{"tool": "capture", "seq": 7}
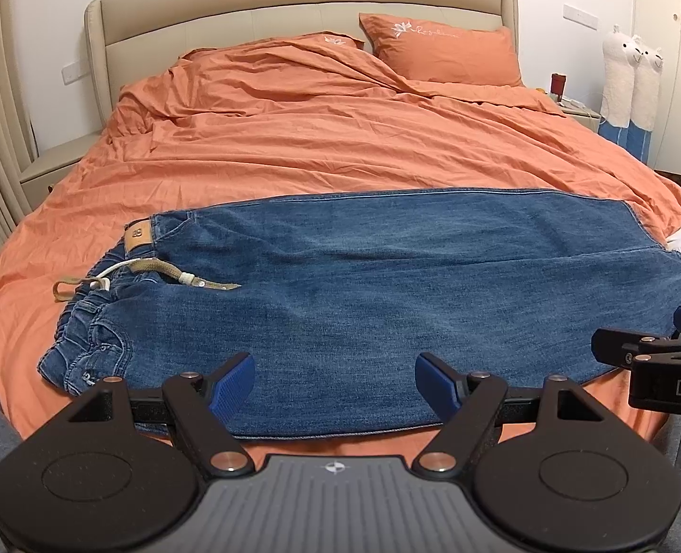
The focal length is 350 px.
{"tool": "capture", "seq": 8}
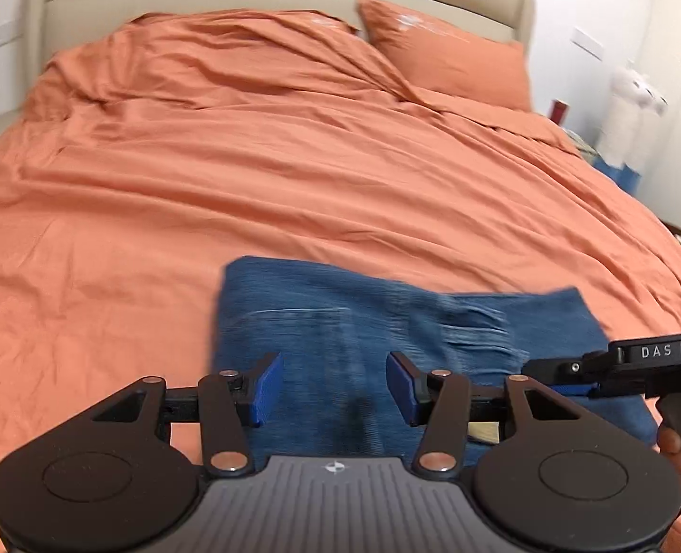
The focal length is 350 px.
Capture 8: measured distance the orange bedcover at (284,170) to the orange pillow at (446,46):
83.8 cm
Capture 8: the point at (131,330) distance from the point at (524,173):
70.4 cm
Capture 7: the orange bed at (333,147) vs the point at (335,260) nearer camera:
the point at (335,260)
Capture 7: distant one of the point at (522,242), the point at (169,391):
the point at (522,242)
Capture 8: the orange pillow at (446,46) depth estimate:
90.7 cm
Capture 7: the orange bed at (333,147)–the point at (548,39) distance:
167.2 cm
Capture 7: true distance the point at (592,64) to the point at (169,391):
250.1 cm
